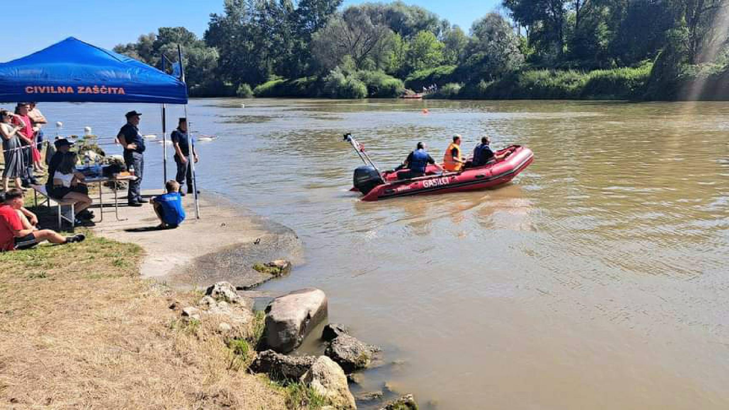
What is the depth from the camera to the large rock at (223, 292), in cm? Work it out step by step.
Edge pixels: (206, 290), (241, 297)
Real size parallel to the image plane ≈ 32.4 cm
Size in pixels = √((241 - 206)² + (297 - 290)²) = 36 px
Focal length ≈ 610 px
Depth = focal length · real size / size in pixels = 610 · 32.4 / 36 = 549.0 cm
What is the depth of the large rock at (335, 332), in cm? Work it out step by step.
Edge pixels: (321, 338), (344, 327)
Real size parallel to the image plane ≈ 22.3 cm
Size in pixels = √((344 - 321)² + (338 - 327)²) = 25 px
Depth = focal length · real size / size in pixels = 610 · 22.3 / 25 = 544.1 cm
